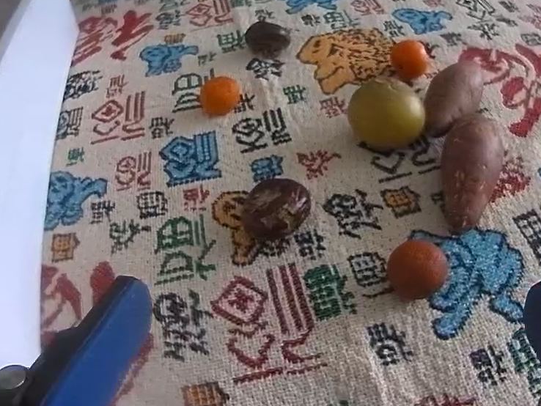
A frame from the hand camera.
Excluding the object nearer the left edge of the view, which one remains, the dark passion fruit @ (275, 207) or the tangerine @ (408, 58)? the tangerine
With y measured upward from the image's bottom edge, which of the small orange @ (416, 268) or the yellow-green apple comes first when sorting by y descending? the yellow-green apple
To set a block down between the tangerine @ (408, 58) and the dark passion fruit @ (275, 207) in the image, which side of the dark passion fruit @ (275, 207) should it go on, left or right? right
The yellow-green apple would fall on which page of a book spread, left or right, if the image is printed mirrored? left
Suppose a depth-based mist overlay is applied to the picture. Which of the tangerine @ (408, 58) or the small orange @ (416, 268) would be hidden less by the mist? the small orange
